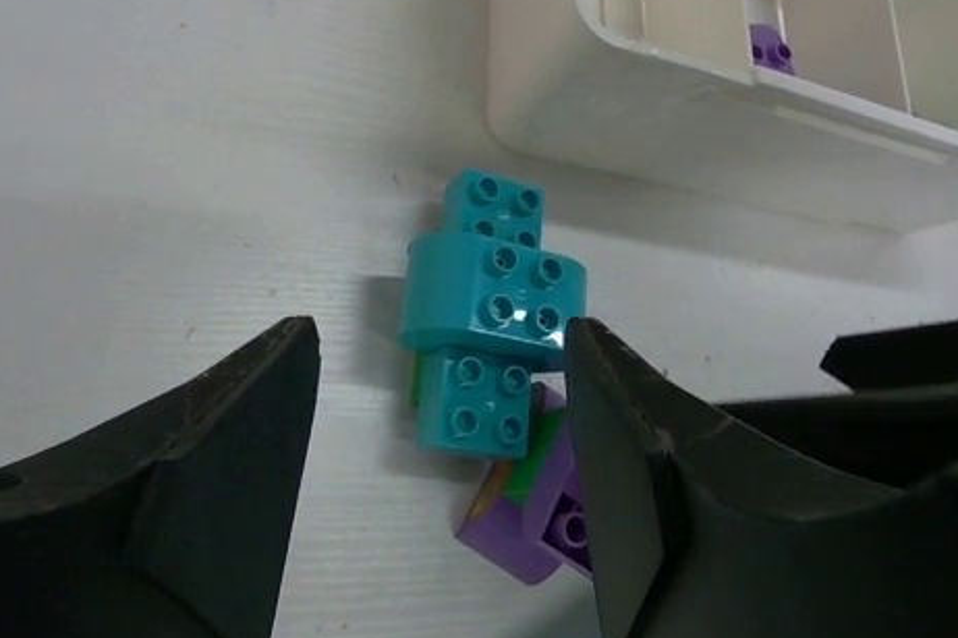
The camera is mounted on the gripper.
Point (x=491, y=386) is 1.1 inches above the table.
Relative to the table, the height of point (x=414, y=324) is 1.3 inches.
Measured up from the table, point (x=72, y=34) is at 0.0 inches.
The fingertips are 5.0 inches off the table.
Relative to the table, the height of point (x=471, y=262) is 1.9 inches.
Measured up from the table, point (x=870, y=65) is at 2.2 inches.
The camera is 10.4 inches above the table.
